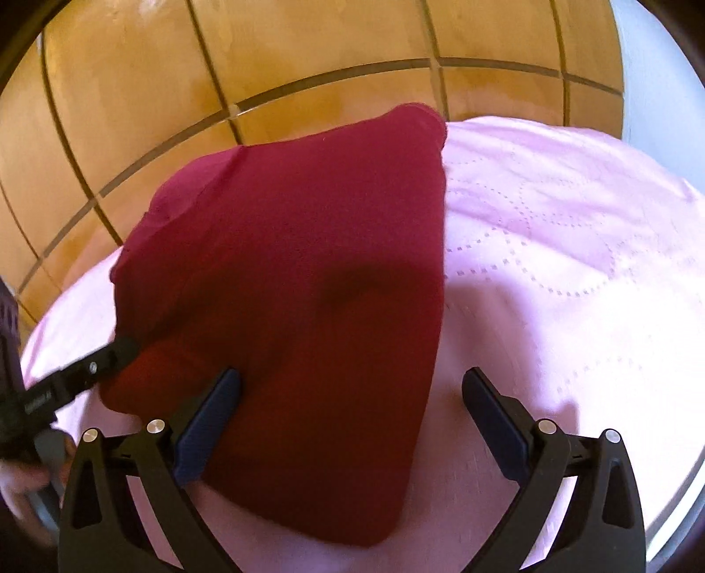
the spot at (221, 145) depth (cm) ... 41
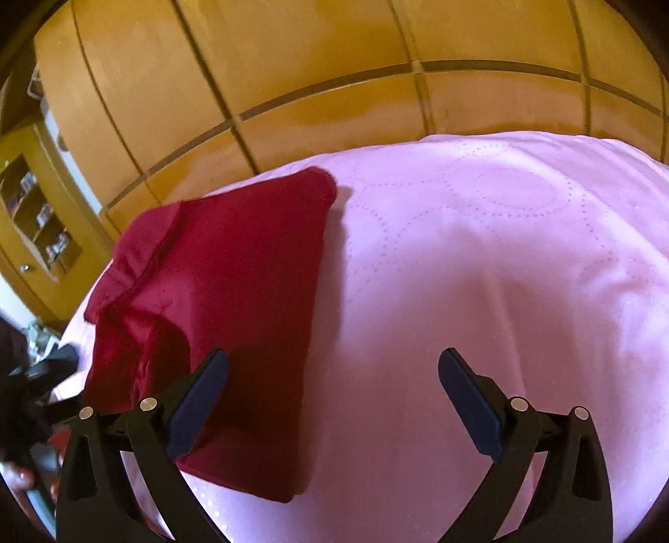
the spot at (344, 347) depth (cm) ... 16
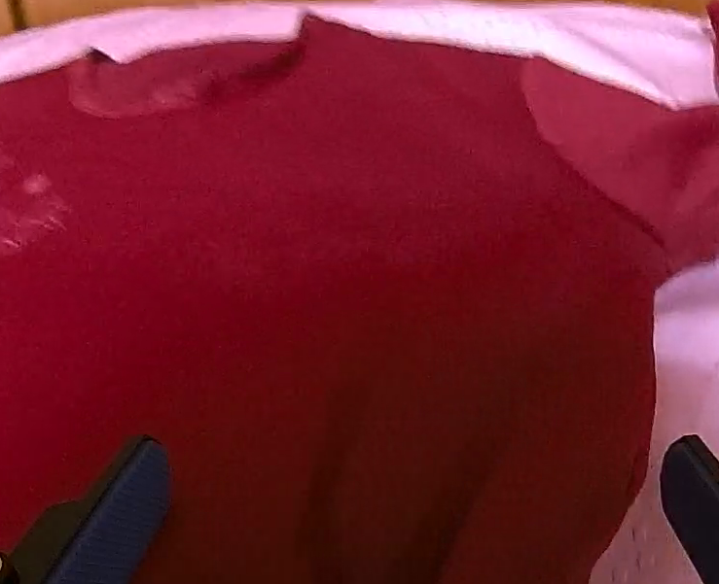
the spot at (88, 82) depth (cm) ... 32
